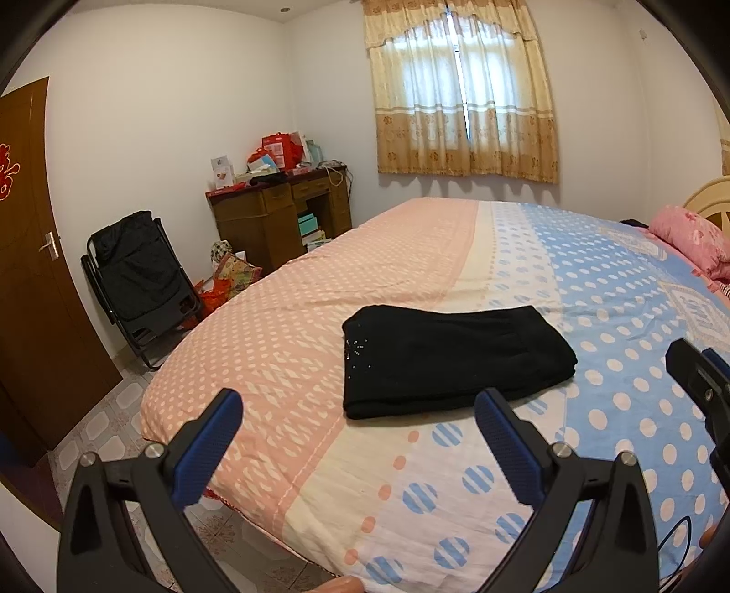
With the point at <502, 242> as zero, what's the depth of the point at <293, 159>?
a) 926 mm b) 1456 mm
b
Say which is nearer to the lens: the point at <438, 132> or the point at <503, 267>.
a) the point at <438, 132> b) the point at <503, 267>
b
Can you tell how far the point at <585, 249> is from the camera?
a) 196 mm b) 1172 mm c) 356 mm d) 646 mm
d
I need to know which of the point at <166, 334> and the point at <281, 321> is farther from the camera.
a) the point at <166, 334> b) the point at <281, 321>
a
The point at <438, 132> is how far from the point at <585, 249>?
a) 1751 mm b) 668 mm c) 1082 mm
a
